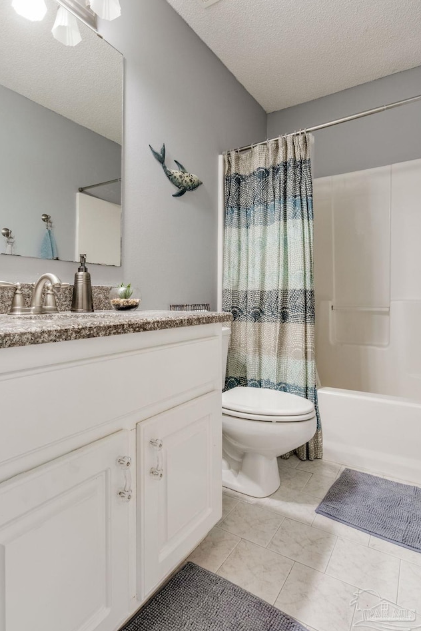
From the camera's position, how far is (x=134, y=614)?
40.2 inches

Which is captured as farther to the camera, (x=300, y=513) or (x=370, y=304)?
(x=370, y=304)

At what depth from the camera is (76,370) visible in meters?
0.71

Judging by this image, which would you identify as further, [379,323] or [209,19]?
[379,323]

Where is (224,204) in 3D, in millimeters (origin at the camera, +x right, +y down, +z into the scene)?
(88, -714, 2230)

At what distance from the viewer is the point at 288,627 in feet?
3.20

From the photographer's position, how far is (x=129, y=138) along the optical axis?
155 cm

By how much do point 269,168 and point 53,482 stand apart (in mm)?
1918

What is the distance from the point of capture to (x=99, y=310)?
1.42 metres

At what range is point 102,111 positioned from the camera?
1424mm

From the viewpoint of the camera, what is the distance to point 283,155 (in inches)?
78.3

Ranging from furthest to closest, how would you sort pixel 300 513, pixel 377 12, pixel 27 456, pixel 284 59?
pixel 284 59 > pixel 377 12 > pixel 300 513 > pixel 27 456

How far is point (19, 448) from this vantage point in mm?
613

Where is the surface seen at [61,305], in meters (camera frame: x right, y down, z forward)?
(-0.55, -0.04, 1.29)

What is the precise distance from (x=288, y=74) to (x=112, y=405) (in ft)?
8.24

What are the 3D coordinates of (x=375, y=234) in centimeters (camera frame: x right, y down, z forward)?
(115, -56, 242)

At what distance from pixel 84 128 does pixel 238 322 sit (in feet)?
4.21

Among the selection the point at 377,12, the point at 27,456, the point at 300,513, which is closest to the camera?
the point at 27,456

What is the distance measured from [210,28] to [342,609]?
2677mm

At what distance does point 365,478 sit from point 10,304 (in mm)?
1779

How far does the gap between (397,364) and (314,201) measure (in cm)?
129

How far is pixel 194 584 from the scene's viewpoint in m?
1.12
